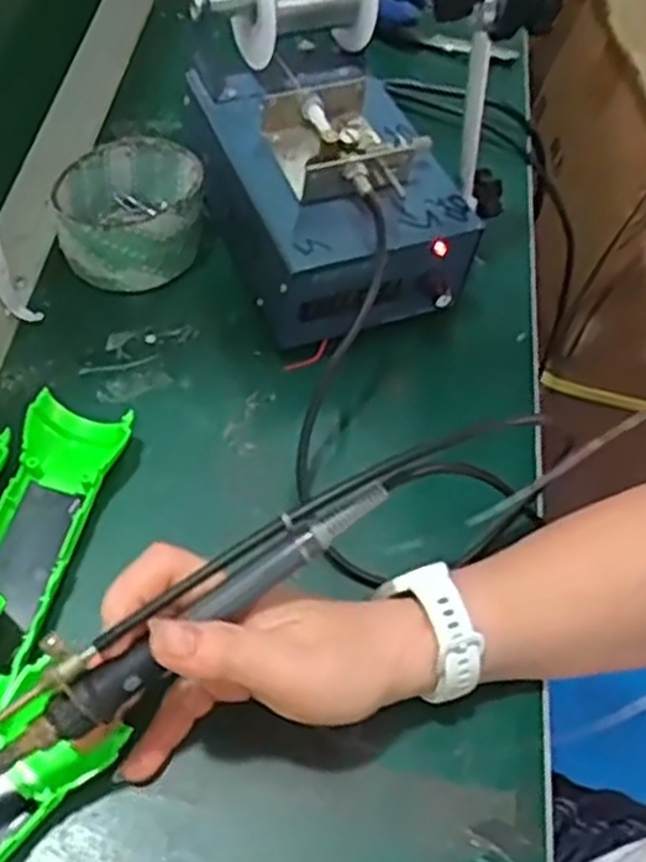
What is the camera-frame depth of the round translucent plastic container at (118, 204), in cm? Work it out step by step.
Edges: (127, 136), (127, 293)
True size across the view ~ 9.5 cm
Size in pixels = 293 - 136 = 157 px
Focal length ~ 870 px
Distance = focal length * true size / size in pixels = 870 * 9.5 / 157 = 52.6 cm
